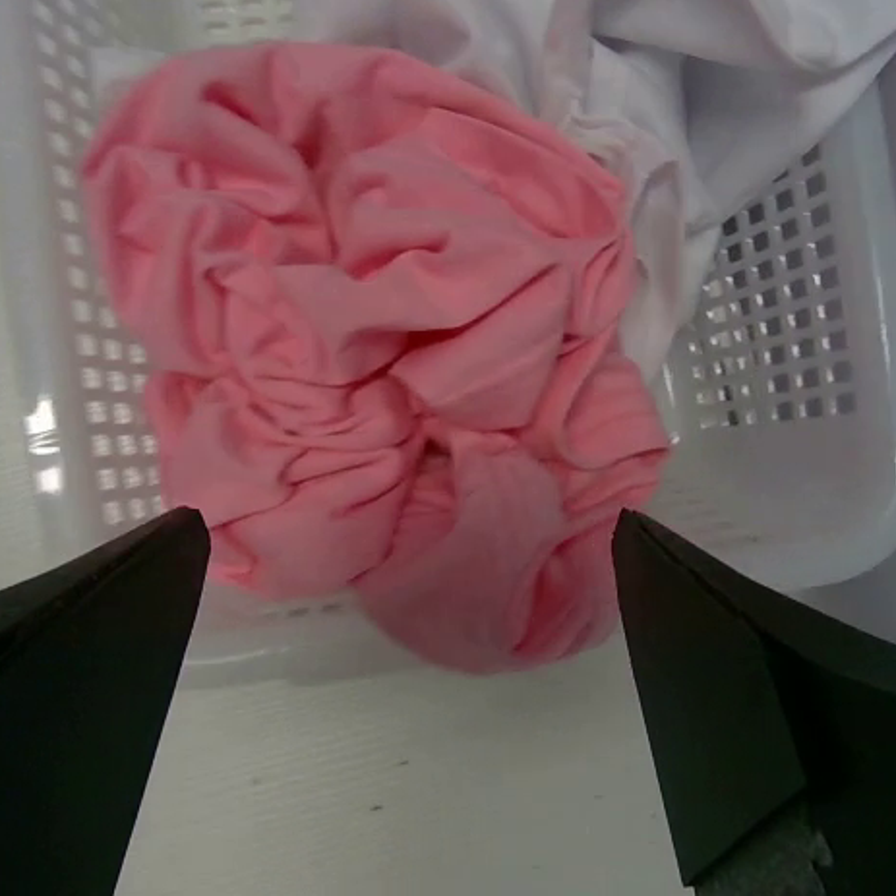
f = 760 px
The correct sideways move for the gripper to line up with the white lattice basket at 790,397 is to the right.
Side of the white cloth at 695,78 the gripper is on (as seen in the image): left
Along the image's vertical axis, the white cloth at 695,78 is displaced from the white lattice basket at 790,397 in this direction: up.
